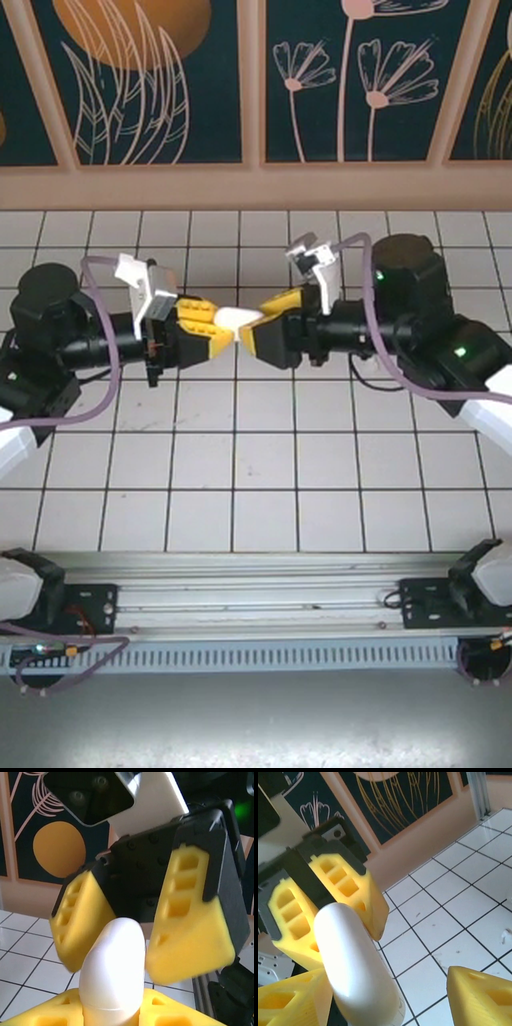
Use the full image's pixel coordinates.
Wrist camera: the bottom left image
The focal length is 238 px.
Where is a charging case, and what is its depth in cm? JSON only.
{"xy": [112, 994], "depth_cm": 7.1}
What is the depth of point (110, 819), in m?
0.163
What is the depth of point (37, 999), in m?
0.523
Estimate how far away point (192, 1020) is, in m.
0.068
